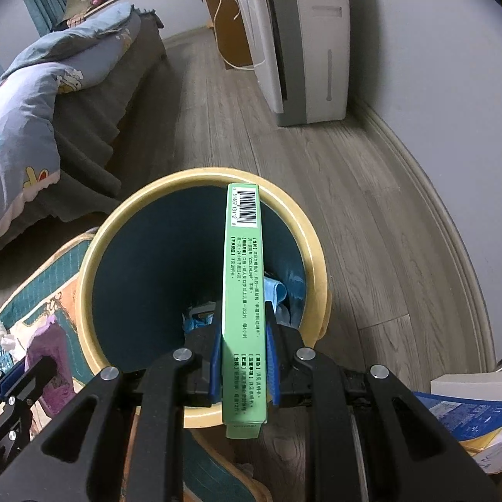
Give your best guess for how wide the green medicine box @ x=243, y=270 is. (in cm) About 1.8 cm, judging by the image.
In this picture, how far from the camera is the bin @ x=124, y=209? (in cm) It's roughly 25.4 cm from the lens.
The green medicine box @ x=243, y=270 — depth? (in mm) Roughly 109 mm.
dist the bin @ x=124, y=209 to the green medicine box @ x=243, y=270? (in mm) roughly 212 mm
